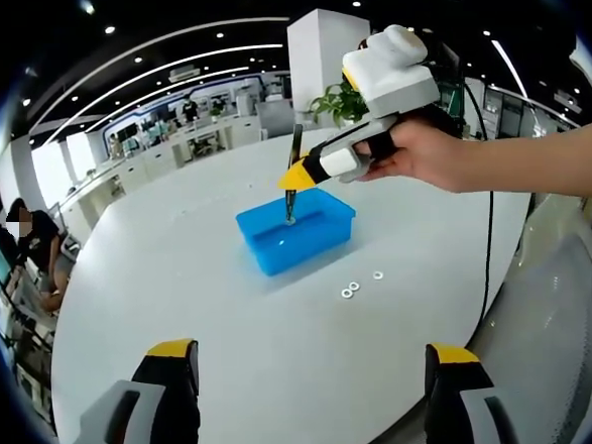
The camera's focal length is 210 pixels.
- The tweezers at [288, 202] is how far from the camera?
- 25.1 centimetres.
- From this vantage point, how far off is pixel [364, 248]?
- 33.0 centimetres.
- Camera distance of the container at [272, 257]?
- 28.6 centimetres.
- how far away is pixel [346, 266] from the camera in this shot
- 30.2 centimetres.
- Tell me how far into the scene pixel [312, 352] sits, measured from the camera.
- 20.2 centimetres.
